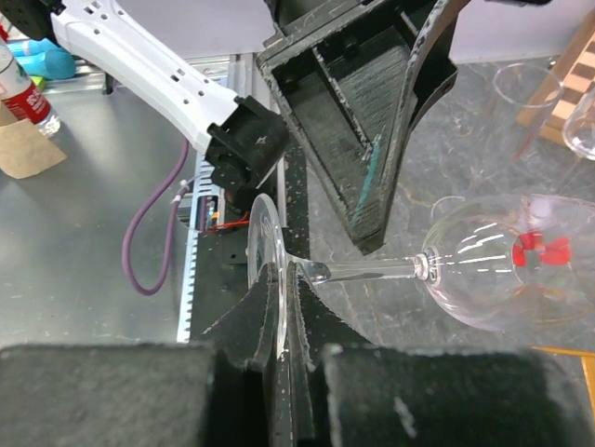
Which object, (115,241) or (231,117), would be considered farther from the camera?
(115,241)

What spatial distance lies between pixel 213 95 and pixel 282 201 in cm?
17.8

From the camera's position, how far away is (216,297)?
47.0 centimetres

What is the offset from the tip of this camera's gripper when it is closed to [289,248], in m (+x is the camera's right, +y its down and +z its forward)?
(-0.005, 0.014, 0.361)

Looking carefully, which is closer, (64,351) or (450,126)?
(64,351)

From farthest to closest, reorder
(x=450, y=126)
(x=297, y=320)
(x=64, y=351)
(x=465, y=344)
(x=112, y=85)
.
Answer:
(x=112, y=85) → (x=450, y=126) → (x=465, y=344) → (x=297, y=320) → (x=64, y=351)

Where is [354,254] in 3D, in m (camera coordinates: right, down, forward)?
(0.070, 0.038, 0.494)

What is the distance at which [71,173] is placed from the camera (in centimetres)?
58.6

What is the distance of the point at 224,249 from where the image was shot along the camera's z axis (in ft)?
1.639

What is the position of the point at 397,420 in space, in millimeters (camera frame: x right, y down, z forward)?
(8, 15, 31)

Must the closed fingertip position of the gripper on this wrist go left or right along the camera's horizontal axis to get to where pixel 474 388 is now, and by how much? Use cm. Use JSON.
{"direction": "right", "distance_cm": 1.9}

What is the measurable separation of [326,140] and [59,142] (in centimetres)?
59.4

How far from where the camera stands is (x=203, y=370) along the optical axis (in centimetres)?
3.3

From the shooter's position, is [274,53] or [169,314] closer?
[274,53]

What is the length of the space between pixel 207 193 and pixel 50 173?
25.0 cm

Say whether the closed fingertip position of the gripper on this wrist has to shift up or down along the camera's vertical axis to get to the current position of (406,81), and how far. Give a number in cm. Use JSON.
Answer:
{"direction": "up", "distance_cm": 7.6}

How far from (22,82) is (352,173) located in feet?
1.919

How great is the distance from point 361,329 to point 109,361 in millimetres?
436

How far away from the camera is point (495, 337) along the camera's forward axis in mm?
434

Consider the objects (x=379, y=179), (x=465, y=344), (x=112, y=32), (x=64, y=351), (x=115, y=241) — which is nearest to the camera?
(x=64, y=351)

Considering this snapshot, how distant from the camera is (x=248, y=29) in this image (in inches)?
26.47

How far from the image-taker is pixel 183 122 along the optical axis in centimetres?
41.4

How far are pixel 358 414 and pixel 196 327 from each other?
45.0 cm

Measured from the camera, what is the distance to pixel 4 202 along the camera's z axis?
1.849 feet

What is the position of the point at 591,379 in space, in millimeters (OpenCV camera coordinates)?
(281, 149, 387)

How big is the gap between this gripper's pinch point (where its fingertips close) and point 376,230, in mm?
47

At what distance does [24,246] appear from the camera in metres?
0.523
